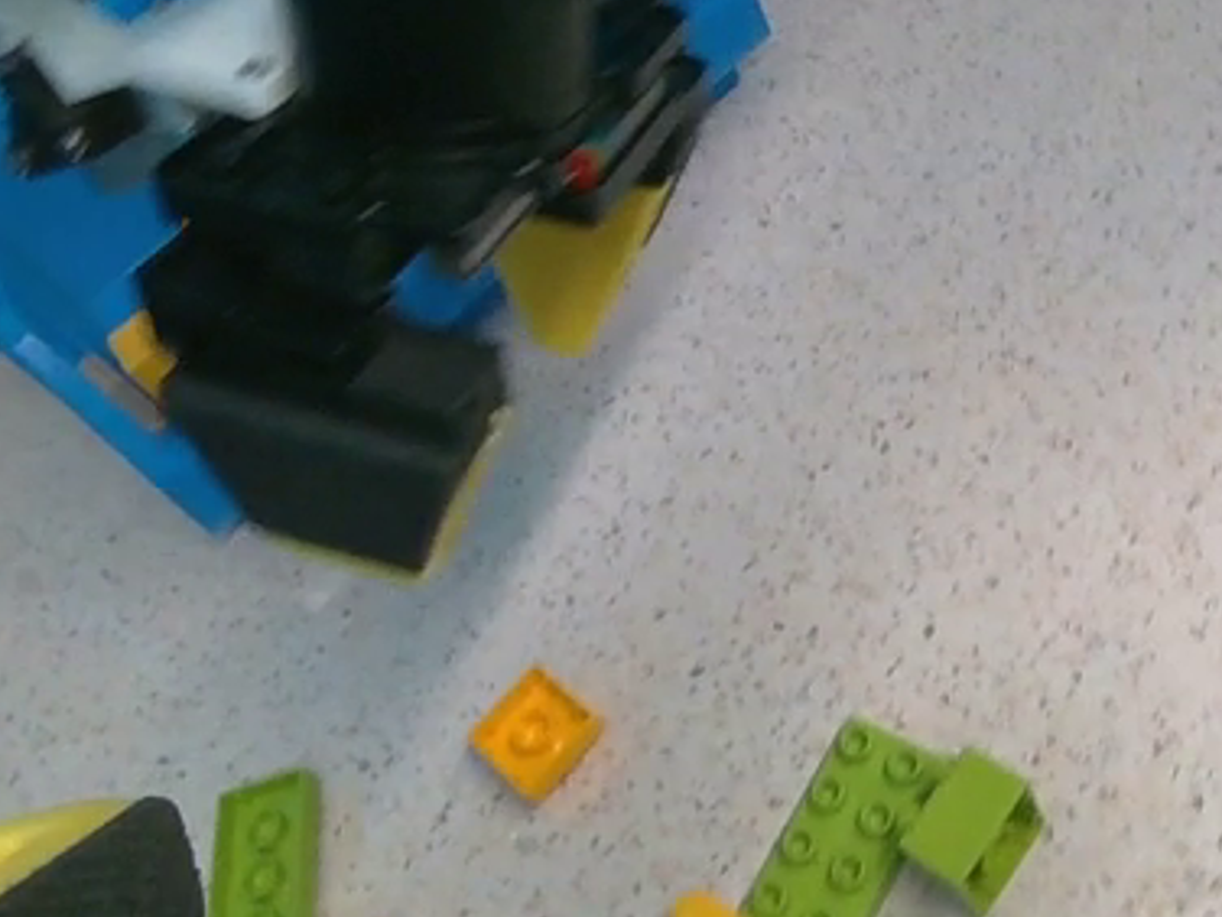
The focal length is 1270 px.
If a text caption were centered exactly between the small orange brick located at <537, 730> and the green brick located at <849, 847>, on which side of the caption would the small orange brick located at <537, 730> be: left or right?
left
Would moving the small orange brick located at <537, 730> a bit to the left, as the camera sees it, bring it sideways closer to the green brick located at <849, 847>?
no
